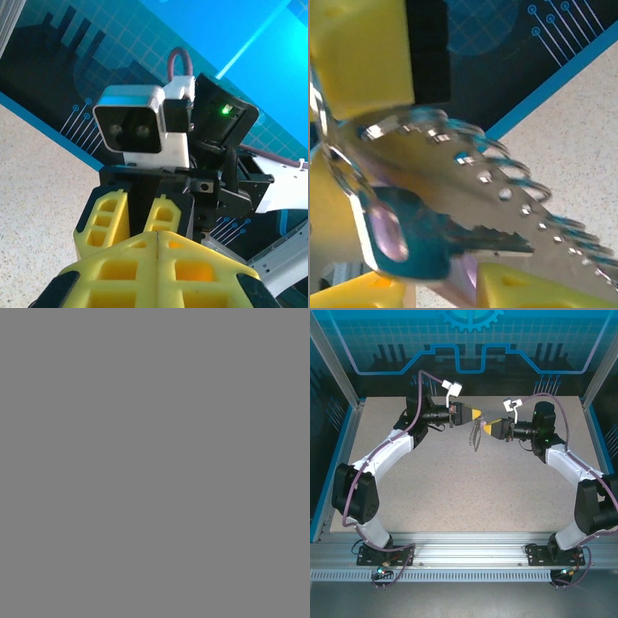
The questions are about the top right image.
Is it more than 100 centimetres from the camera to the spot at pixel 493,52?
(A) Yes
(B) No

B

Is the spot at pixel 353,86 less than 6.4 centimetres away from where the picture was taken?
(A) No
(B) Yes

A

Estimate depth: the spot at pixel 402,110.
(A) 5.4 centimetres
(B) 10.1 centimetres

B

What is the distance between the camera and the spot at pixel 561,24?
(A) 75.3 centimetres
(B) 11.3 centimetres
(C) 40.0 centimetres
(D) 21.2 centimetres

A

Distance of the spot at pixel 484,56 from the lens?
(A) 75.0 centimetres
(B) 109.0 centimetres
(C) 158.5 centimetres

A

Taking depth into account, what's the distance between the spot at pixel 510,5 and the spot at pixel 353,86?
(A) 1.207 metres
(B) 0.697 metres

B

